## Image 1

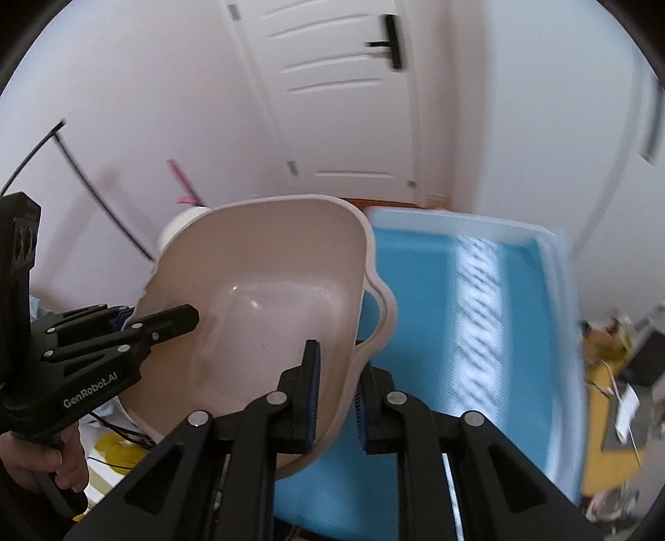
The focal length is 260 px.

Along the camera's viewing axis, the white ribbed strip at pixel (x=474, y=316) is 0.245 m out.
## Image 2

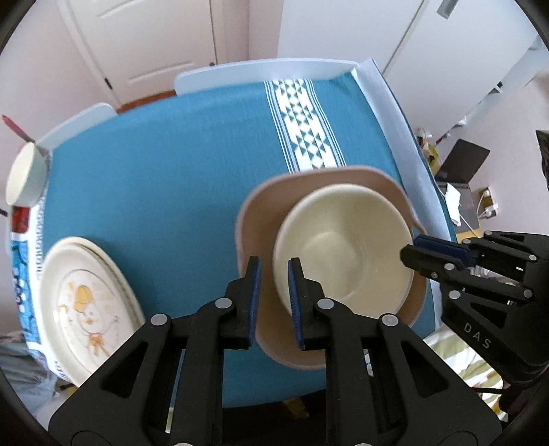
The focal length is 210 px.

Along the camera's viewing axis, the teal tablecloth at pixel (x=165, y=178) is 0.236 m out.
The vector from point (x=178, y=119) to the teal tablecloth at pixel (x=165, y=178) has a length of 0.089 m.
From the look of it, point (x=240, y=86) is 0.266 m from the camera.
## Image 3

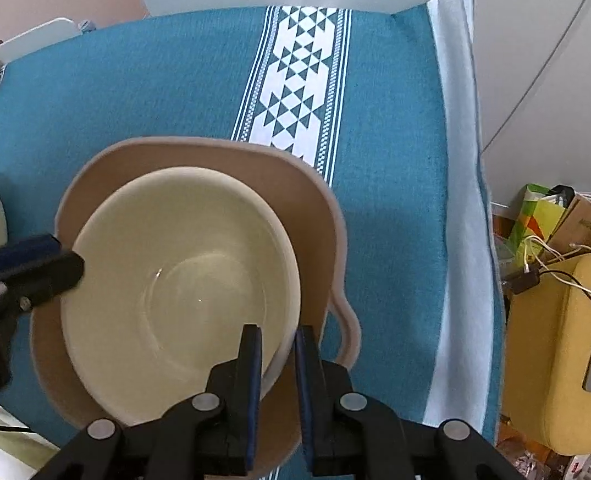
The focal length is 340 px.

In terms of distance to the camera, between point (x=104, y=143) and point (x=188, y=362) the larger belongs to point (x=104, y=143).
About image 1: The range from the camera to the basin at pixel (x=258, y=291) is 0.181 m.
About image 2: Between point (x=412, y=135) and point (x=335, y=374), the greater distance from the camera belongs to point (x=412, y=135).
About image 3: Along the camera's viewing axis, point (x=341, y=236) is 0.126 m out.
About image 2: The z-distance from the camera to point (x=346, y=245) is 0.168 m.
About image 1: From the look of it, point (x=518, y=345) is 0.212 m from the camera.
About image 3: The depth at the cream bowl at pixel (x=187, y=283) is 0.158 m.
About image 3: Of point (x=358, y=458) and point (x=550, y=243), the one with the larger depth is point (x=550, y=243).
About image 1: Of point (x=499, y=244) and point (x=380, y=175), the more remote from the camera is point (x=380, y=175).
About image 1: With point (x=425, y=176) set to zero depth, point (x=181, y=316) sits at -1.072 m.
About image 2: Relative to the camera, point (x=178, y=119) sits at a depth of 0.250 m.
